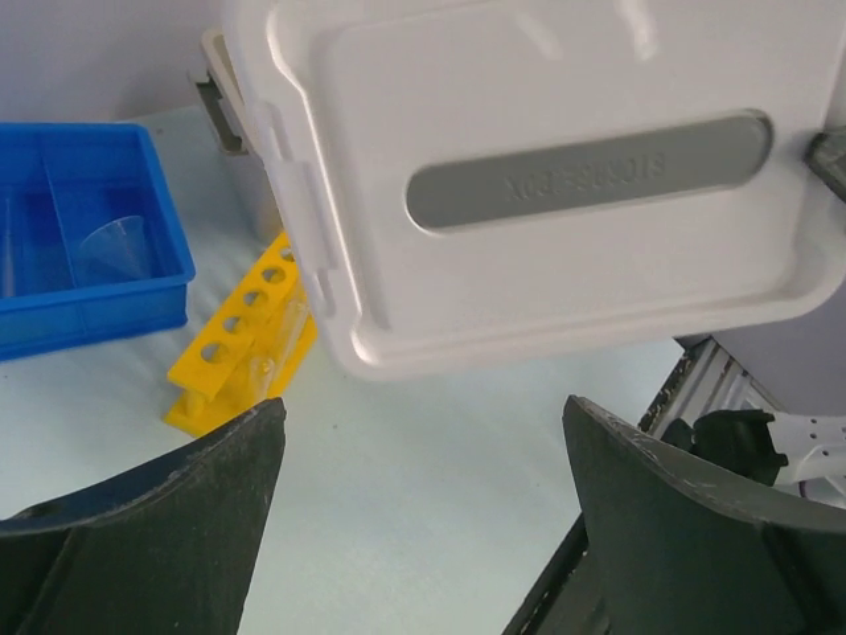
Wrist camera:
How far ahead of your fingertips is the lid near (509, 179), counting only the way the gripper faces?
13.7cm
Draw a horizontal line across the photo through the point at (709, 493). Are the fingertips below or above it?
above
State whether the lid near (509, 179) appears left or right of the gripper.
right
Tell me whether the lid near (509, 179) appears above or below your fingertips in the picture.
above
